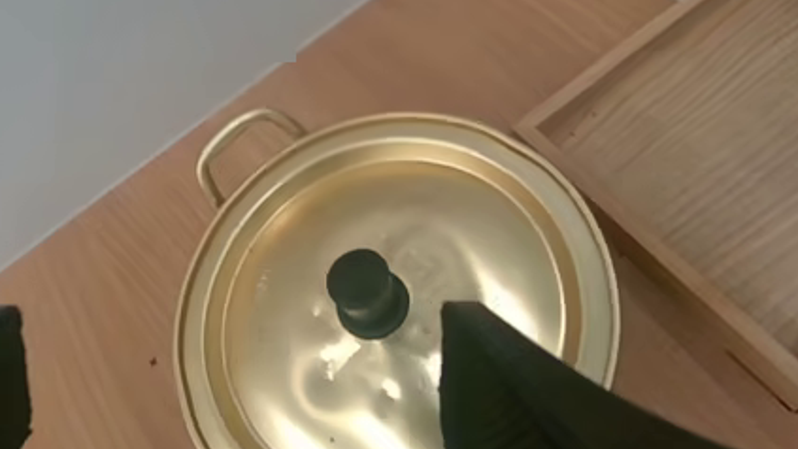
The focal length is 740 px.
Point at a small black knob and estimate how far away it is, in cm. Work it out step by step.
Position in the image: (366, 287)
Edges: (337, 258), (393, 331)
Apparent span = sqrt((393 - 337)^2 + (331 - 258)^2) = 92 px
Actual span ≈ 3.4 cm
Distance = focal length * actual span / apparent span = 740 * 3.4 / 92 = 27.3 cm
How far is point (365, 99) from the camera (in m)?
0.43
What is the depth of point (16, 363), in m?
0.11
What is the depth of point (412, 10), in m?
0.45
